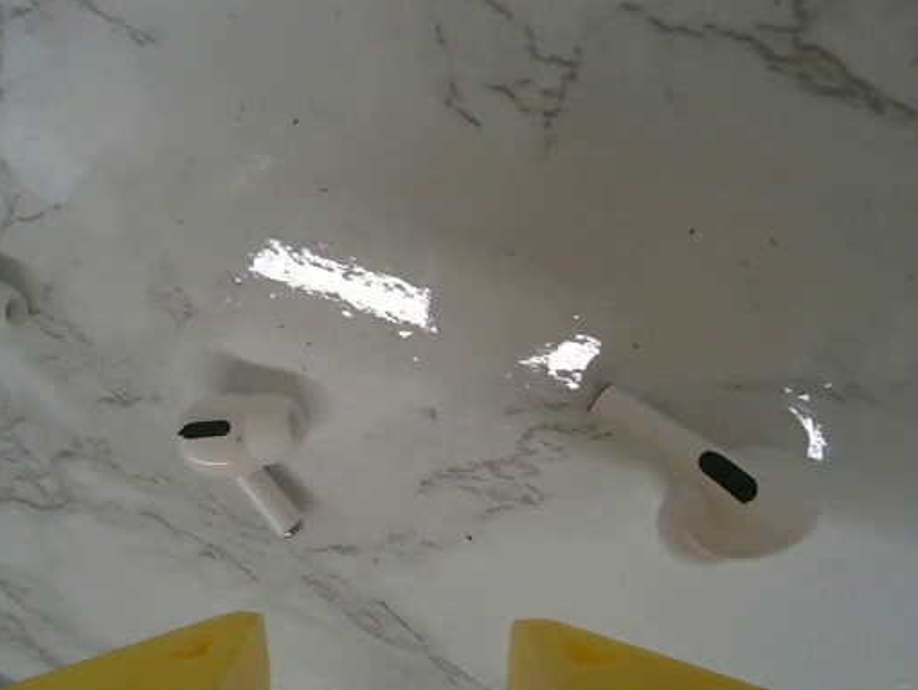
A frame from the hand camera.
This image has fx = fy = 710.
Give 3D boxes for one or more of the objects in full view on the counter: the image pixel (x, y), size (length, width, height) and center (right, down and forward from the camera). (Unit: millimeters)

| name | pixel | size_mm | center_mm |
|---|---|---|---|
| white wireless earbud | [233, 436] | [32, 17, 15] | [-35, 23, 126] |

